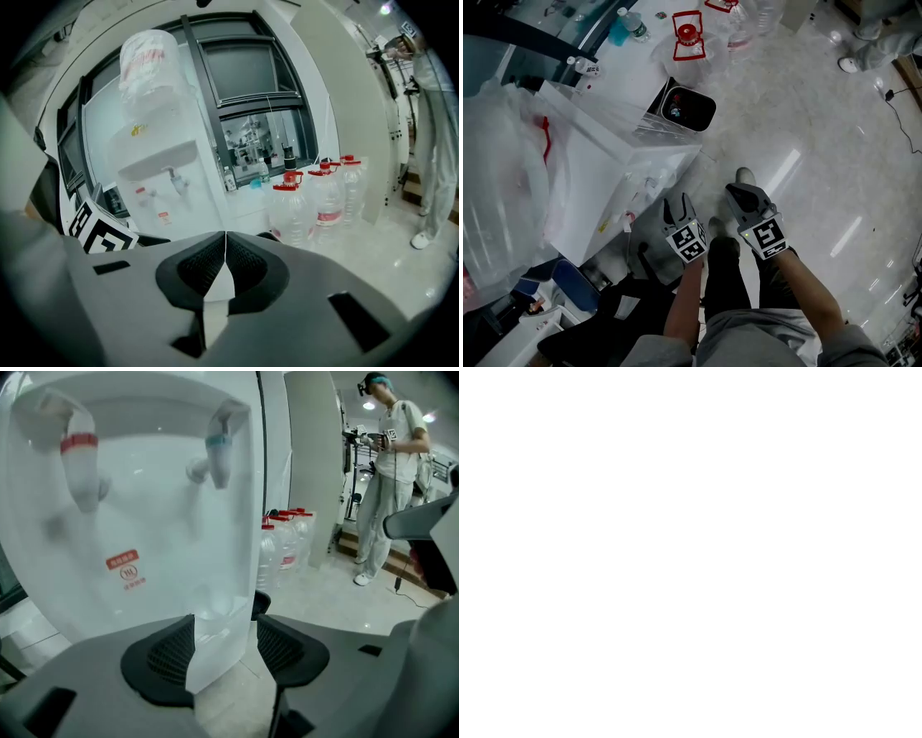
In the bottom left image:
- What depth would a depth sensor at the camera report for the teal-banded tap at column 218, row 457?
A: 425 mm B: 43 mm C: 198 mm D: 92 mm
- D
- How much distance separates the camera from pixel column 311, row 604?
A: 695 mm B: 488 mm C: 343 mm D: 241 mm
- A
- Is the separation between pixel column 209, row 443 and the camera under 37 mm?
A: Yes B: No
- B
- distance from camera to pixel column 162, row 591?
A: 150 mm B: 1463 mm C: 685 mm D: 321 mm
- A
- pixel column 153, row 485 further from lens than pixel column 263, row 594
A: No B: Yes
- A
